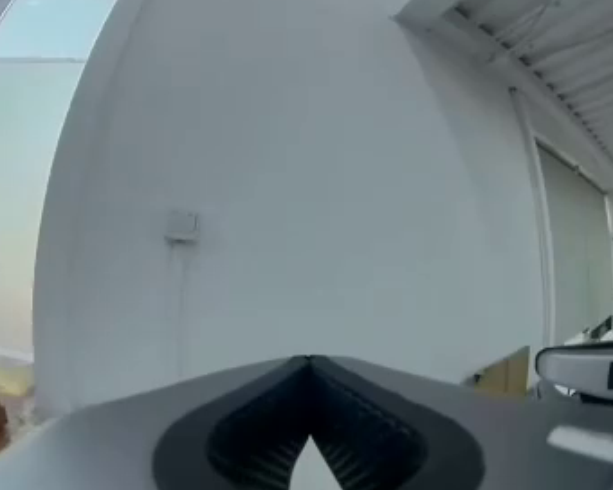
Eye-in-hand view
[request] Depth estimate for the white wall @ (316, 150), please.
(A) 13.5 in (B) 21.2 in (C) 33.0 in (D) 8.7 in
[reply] C
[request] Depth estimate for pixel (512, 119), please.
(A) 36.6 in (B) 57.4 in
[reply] B
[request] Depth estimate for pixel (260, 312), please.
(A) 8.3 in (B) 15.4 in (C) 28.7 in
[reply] C
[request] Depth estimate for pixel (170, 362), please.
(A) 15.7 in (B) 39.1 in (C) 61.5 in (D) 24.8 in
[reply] D
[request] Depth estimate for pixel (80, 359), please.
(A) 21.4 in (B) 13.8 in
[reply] A
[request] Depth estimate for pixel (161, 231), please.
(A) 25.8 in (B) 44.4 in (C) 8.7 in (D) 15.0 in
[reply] A
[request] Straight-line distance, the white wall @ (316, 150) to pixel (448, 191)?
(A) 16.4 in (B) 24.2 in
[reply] B
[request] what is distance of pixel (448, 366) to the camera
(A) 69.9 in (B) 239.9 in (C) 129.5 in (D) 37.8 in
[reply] D
